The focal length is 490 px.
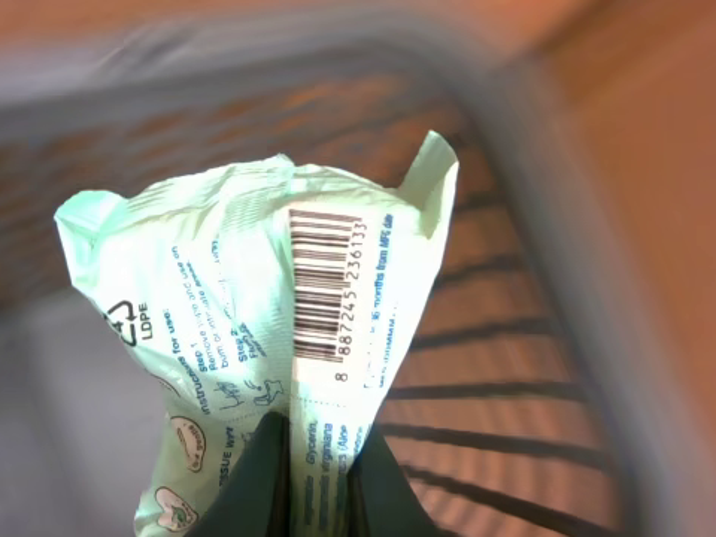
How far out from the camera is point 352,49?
0.51 metres

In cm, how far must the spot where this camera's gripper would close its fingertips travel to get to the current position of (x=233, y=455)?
1.9

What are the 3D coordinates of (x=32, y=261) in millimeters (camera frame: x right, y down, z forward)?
(-270, -6, 378)

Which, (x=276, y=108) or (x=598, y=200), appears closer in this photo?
(x=276, y=108)

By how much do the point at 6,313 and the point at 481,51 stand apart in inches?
22.75

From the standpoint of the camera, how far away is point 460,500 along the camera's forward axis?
1.665ft

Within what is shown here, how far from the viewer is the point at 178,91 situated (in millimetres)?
438

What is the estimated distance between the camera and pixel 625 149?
564 millimetres

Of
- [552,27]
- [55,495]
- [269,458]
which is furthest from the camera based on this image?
[552,27]

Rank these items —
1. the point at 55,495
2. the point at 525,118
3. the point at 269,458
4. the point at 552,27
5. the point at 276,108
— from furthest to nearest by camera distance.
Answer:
the point at 525,118 → the point at 552,27 → the point at 276,108 → the point at 55,495 → the point at 269,458

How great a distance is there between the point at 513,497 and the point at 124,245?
0.55 m

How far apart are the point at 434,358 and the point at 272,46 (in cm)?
36.4

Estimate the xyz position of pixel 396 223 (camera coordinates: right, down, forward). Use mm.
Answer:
(6, -7, 77)

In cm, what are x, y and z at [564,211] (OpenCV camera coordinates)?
(26.4, -7.4, 64.7)

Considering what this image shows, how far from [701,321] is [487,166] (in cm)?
29.4

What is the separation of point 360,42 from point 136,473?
0.46 meters

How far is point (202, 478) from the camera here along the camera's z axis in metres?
0.10

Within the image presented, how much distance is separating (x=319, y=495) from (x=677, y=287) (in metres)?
0.61

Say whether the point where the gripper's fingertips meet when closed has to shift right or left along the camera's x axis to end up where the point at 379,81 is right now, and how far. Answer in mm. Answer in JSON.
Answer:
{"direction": "right", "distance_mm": 32}

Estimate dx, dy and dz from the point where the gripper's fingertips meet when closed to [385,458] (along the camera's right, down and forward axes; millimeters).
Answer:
(13, -5, -20)

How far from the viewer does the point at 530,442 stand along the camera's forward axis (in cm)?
56.3

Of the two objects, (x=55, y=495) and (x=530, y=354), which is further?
(x=530, y=354)

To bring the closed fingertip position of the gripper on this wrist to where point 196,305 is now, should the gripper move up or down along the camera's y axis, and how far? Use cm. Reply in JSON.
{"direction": "up", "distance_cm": 2.7}

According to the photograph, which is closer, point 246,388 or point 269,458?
point 269,458

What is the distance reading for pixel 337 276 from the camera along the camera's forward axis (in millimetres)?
76

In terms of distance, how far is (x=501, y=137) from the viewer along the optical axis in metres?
0.65

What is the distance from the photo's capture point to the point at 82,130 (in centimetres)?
40.7
